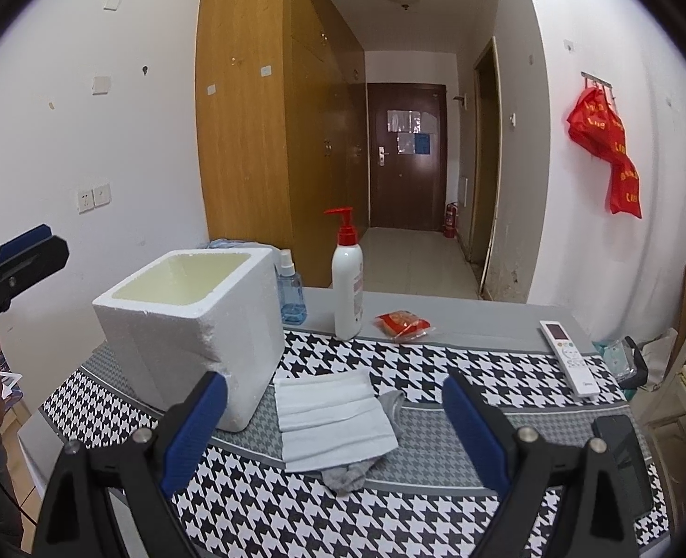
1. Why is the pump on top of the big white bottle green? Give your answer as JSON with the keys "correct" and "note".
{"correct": false, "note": "The pump on the big white bottle is red, not green."}
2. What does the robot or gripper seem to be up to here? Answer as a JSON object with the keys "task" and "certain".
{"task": "possibly getting ready to pick up or tidy things on the table, as the grippers are over it and hold nothing visible", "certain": false}
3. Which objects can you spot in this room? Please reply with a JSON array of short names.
["foam box", "pump bottle", "clear blue bottle", "small red packet", "face mask", "grey cloth", "remote control", "black handheld object", "table", "patterned tablecloth", "wooden cabinet", "door", "fire extinguisher", "red bags", "wall sockets", "gripper fingers"]
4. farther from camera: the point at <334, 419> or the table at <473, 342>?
the table
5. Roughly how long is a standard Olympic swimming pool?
50 metres
